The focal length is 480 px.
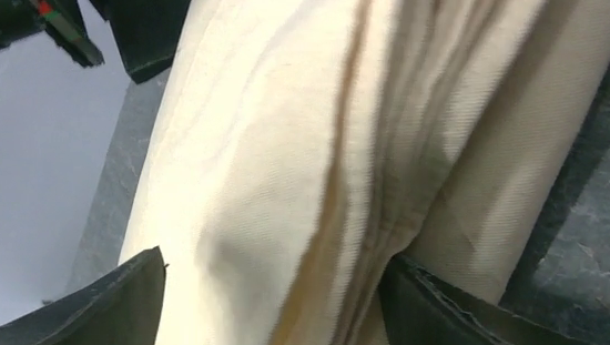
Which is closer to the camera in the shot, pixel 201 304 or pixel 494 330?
pixel 494 330

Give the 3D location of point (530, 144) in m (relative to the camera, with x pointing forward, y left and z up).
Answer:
(0.127, -0.057, 0.007)

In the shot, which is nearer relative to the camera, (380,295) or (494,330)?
(494,330)

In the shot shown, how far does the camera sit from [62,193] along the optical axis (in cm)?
57.3

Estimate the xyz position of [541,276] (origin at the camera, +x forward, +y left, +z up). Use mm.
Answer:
(130, -63, -28)

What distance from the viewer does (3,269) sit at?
1.890ft

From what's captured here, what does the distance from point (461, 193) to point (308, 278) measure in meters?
0.048

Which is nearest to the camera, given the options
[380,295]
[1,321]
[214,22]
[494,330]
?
[494,330]

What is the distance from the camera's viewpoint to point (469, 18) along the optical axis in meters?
0.118

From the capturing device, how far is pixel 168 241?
0.191 metres

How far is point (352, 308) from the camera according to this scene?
125 mm

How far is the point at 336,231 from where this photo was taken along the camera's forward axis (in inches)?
4.73

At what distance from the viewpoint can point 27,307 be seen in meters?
0.614

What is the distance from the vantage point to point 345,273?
0.120m

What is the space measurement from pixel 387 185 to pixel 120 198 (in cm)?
36.3

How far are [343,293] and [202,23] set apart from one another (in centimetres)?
15.2

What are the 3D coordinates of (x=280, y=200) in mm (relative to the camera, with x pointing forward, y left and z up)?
(129, 7, -8)

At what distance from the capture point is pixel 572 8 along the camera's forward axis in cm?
12.4

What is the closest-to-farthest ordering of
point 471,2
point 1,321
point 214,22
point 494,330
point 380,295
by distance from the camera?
point 494,330, point 471,2, point 380,295, point 214,22, point 1,321

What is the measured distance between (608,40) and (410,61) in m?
0.050

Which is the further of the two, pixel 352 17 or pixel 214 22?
pixel 214 22
